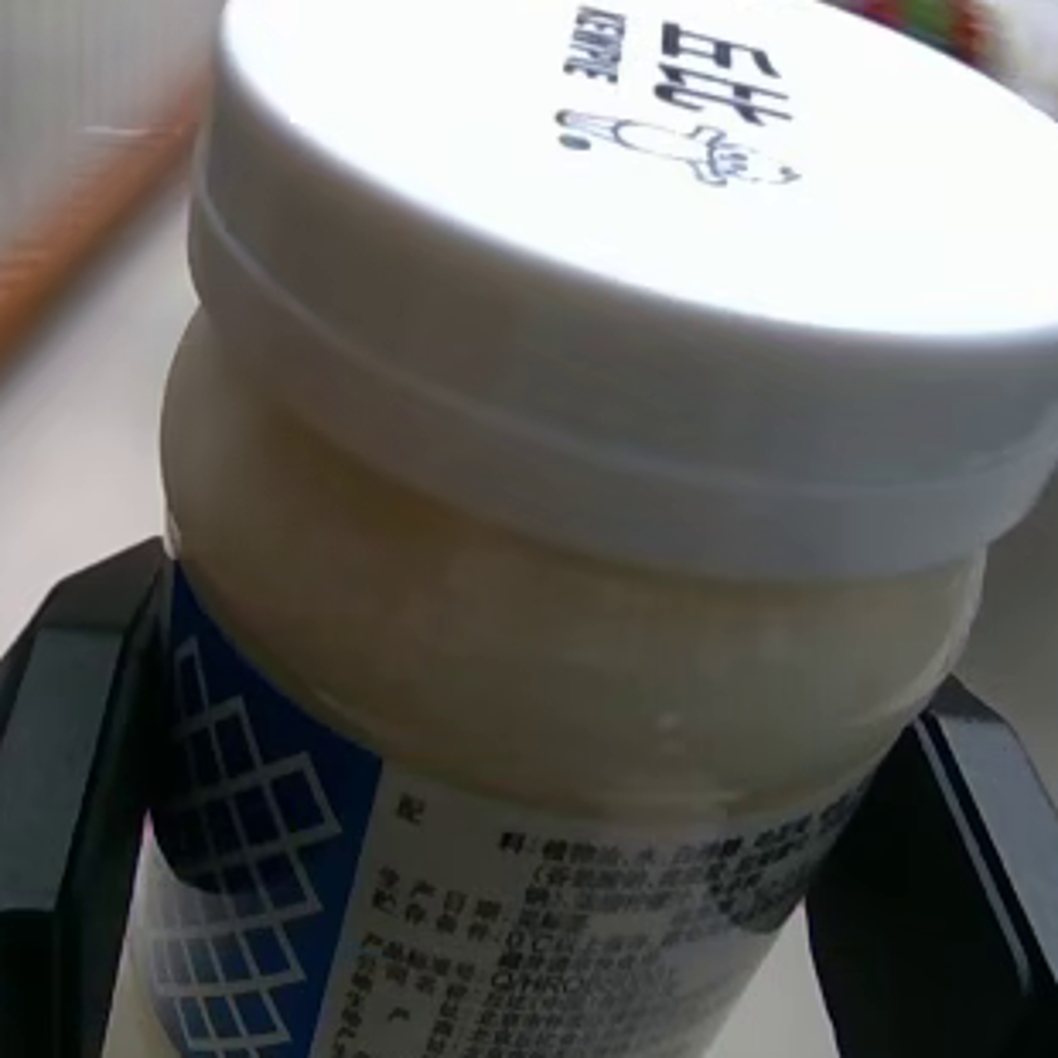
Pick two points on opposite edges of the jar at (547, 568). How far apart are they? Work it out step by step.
Physical size ≈ 4.6 cm
Edge pixels: (170, 517), (968, 626)
Apparent size = √((968 - 170)² + (626 - 517)²) = 805 px
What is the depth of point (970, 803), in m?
0.079
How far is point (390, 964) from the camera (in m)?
0.083
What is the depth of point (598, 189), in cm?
6.3
